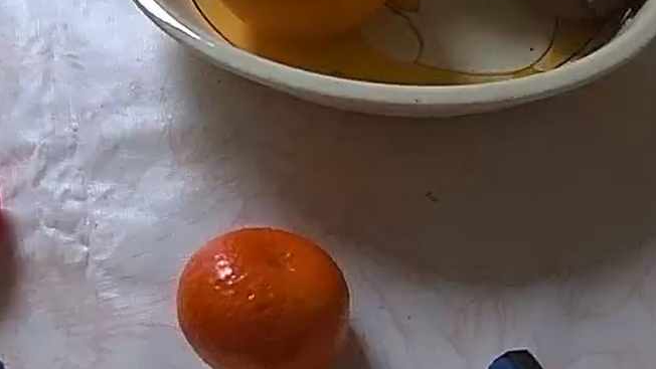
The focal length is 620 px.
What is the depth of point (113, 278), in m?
0.169
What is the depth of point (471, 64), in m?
0.174
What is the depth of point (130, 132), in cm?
19.1
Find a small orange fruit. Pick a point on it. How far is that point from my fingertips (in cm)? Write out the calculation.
Where the fingertips would meet: pixel (247, 357), depth ≈ 12.9 cm
Small orange fruit: pixel (260, 293), depth ≈ 12.8 cm
Forward = object depth − fingertip depth = 12.8 − 12.9 = -0.1 cm
Right of the fingertips ≈ 0.3 cm
Down from the fingertips ≈ -1.4 cm
Straight-line distance = √(forward² + right² + down²) = √((-0.1)² + 0.3² + (-1.4)²) = 1.4 cm
